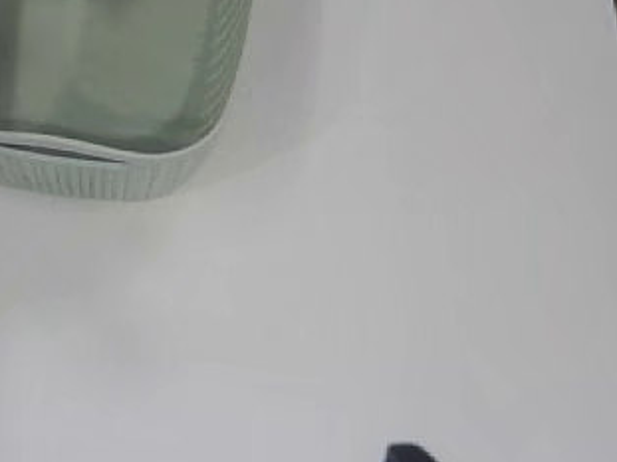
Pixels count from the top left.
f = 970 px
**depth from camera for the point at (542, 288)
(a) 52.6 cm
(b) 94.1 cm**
a

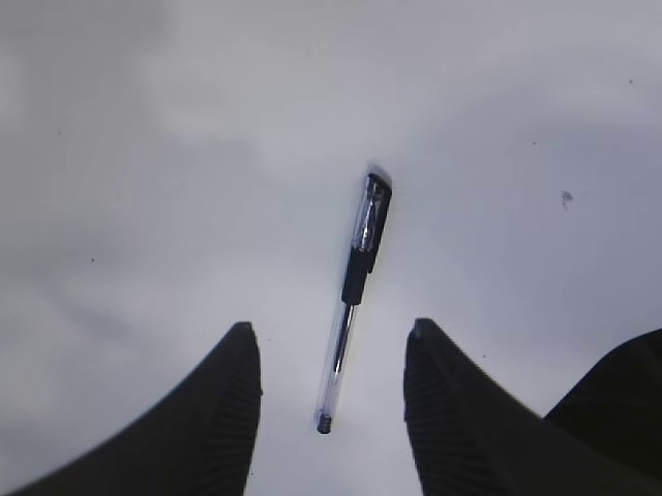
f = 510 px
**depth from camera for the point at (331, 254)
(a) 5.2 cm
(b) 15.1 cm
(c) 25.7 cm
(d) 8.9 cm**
c

